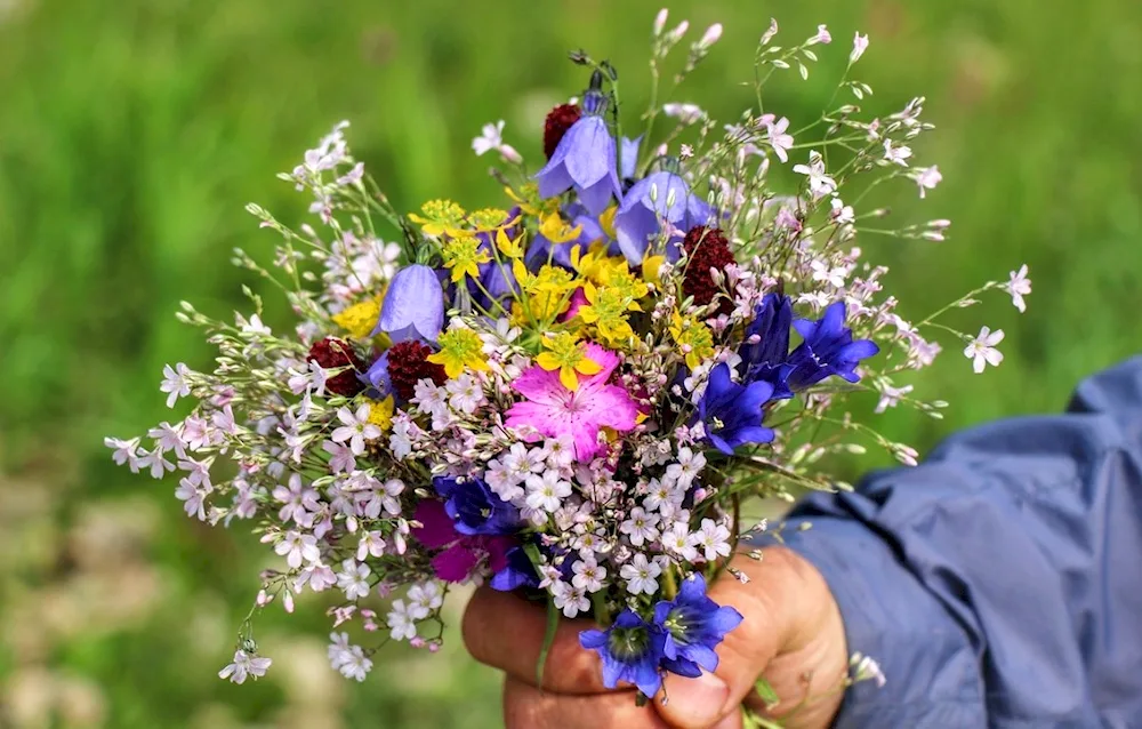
**How wide is the maroon flower head @ x=702, y=262 from the gripper's point of view? Tell me briefly.**
Probably around 0.4 inches.

**Width across the magenta flower @ x=573, y=405, please. Tell me briefly.**
Best guess: 1.1 inches.

**Guess how far the magenta flower @ x=573, y=405 is from the lens. Tell me briefly.**
About 15.5 inches from the camera.

**Let me know the depth of the maroon flower head @ x=702, y=262. Answer in a sentence.**
That's 15.7 inches.

**Please tell me how long the maroon flower head @ x=702, y=262 is. Tell me briefly.**
close to 0.8 inches

